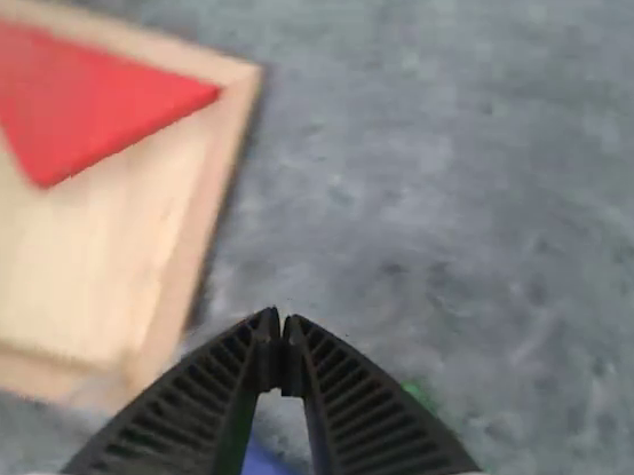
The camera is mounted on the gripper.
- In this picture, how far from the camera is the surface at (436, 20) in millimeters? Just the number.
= 193
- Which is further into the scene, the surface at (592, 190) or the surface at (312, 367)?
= surface at (592, 190)
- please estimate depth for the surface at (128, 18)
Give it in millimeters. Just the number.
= 184
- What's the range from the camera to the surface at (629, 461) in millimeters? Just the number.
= 180
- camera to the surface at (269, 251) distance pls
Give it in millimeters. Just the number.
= 179
